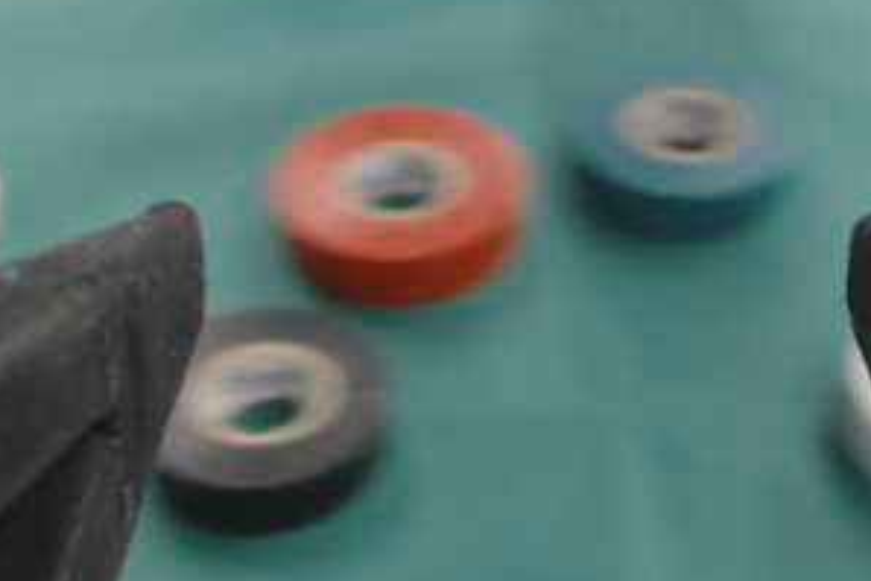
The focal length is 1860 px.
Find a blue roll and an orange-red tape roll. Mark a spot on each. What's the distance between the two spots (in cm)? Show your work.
Blue roll: pixel (676, 156), depth ≈ 58.4 cm
Orange-red tape roll: pixel (396, 199), depth ≈ 56.9 cm
Gap across the image ≈ 8.8 cm
Depth gap = 58.4 - 56.9 = 1.5 cm
Distance = √(gap across the image² + depth gap²) = √(8.8² + 1.5²) = 8.9 cm
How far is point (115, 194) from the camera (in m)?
0.58
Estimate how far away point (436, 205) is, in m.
0.56
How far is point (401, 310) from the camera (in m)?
0.55
